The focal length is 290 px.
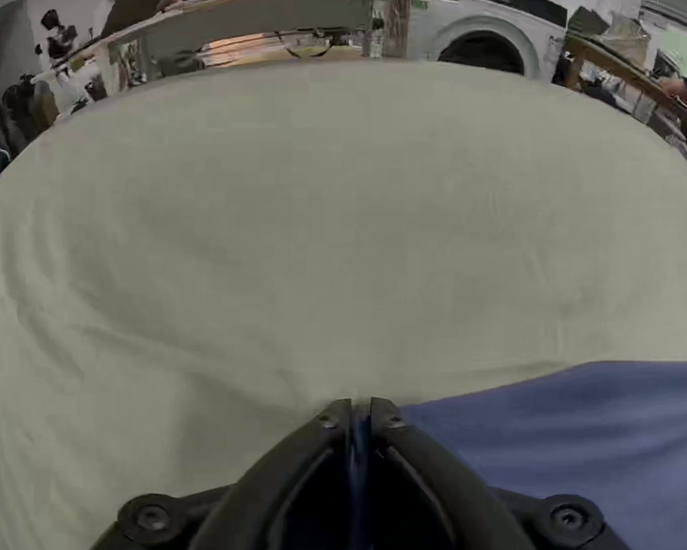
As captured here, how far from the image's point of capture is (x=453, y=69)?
470mm

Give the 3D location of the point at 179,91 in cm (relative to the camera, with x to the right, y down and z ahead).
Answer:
(-29.6, -32.6, 38.9)

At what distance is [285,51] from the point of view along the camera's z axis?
1005mm

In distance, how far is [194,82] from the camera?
431 mm

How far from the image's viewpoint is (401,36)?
0.69 meters

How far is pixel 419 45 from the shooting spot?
702 mm

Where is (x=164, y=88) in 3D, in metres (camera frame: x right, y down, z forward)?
(-0.378, -0.388, 0.438)

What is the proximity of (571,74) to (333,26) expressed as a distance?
0.94 meters

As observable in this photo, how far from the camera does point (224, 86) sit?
367mm

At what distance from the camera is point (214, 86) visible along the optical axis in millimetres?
376

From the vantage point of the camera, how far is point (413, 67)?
1.400 feet

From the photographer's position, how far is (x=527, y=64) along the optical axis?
2.273 ft

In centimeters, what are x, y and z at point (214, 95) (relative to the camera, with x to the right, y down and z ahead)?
(-19.0, -25.9, 33.6)
